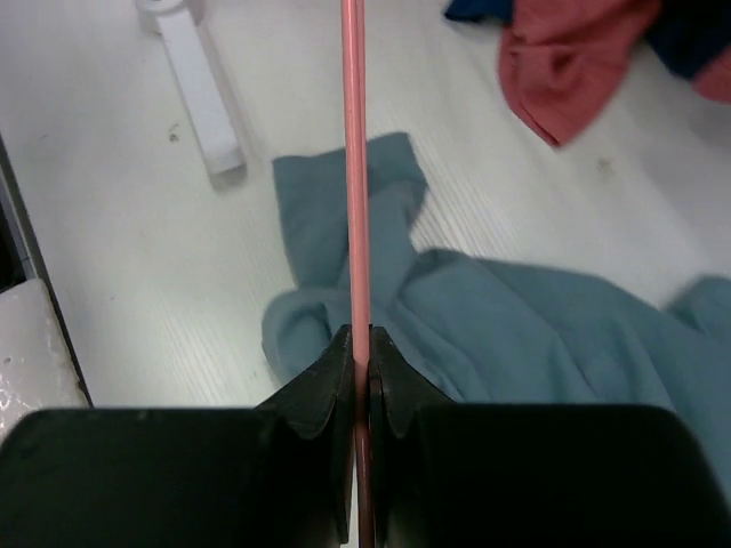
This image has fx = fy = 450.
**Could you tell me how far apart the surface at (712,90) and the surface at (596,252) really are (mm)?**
125

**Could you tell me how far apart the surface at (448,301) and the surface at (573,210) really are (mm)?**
145

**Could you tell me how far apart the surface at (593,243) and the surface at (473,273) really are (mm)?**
122

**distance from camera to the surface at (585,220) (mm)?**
348

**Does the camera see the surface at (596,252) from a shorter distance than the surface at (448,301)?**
no

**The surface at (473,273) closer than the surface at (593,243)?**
yes

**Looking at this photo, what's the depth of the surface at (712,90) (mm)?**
289

